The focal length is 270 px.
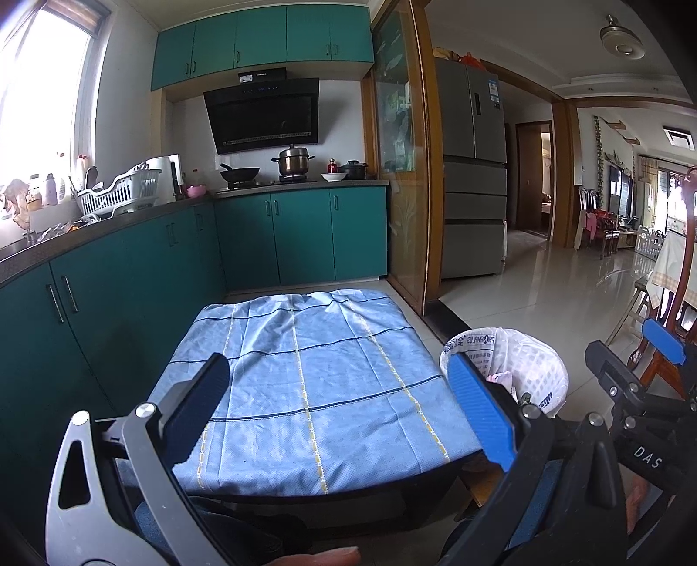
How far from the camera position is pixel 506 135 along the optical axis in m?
3.795

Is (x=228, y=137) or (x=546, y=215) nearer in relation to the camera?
(x=228, y=137)

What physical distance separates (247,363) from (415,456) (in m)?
0.340

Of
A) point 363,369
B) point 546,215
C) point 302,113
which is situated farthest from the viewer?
point 546,215

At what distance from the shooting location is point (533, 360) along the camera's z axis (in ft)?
1.574

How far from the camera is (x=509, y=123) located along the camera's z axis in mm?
3607

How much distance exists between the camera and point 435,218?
5.027ft

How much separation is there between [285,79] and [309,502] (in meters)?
2.275

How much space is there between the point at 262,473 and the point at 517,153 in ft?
17.889

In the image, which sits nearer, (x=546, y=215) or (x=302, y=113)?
(x=302, y=113)

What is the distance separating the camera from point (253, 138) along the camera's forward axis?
1987 millimetres

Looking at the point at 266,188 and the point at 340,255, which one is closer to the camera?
the point at 266,188

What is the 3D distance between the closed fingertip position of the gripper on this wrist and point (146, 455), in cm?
9.9

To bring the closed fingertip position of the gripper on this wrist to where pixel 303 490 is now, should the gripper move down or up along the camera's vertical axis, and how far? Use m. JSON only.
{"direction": "down", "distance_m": 0.219}

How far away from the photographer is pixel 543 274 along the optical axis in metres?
2.137

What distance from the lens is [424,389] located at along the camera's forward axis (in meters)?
0.396

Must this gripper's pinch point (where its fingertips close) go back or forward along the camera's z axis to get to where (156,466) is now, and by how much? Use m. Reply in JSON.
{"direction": "back", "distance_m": 0.084}

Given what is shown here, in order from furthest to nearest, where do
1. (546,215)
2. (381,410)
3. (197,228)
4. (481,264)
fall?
(546,215) → (481,264) → (197,228) → (381,410)

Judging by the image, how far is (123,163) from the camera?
1.239 metres

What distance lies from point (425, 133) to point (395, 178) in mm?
536

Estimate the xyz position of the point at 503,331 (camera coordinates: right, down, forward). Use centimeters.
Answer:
(39.1, 12.2, 54.1)

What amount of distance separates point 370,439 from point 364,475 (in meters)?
0.057

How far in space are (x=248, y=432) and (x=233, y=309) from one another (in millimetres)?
407

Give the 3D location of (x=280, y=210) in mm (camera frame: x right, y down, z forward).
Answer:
(-413, -503, 1847)

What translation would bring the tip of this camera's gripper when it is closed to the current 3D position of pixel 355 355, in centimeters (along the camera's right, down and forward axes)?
(3.3, 10.8, 36.5)

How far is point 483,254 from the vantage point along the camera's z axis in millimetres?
2039

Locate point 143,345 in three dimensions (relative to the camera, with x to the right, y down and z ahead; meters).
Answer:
(-0.699, 0.236, 0.761)
